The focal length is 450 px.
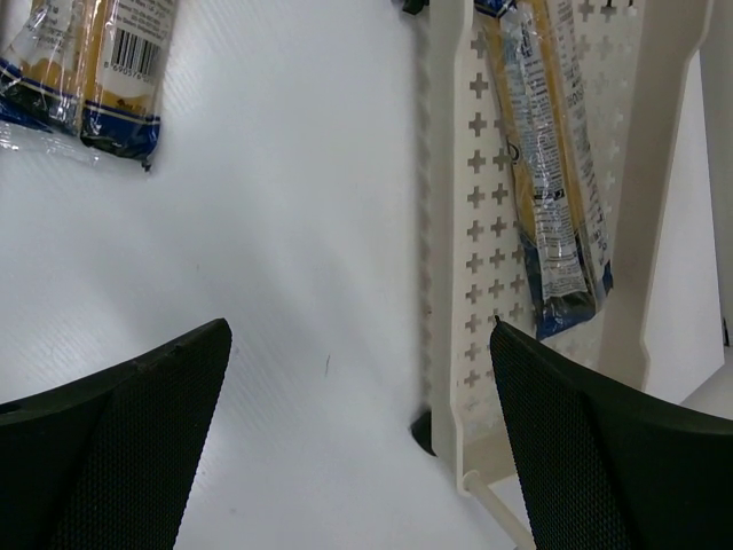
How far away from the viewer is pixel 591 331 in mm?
421

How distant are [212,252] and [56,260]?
0.088m

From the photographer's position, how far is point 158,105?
0.260m

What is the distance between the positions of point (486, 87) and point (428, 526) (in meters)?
0.424

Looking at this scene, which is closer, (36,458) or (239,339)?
(36,458)

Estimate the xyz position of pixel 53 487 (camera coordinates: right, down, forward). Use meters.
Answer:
(-0.050, 0.034, 0.069)

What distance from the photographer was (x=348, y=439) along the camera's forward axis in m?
0.389

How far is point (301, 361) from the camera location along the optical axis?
1.142 feet

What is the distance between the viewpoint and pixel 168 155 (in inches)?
10.64

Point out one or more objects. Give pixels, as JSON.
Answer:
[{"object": "dark shelf wheel", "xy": [424, 431]}]

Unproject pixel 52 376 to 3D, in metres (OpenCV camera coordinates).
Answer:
(-0.204, 0.066, 0.280)

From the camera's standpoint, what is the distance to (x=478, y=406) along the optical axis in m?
0.384

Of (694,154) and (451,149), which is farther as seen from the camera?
(694,154)

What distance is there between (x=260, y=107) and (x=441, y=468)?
0.370m

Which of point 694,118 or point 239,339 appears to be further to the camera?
point 694,118

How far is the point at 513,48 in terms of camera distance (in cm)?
27.5

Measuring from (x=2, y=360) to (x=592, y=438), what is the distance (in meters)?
0.324

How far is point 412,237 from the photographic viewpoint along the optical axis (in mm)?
356
